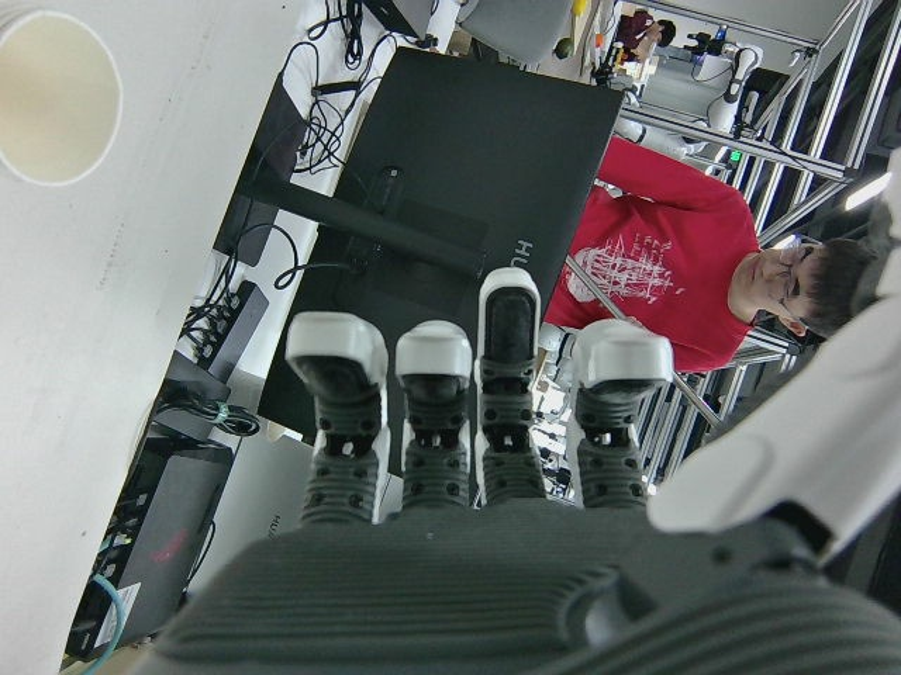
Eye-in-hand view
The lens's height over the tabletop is 375 millimetres.
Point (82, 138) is 104 millimetres above the tabletop.
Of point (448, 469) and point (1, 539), point (1, 539) is lower.
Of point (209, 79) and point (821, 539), point (821, 539) is higher.
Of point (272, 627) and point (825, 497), point (825, 497) is higher.
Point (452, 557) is 370 millimetres above the tabletop.
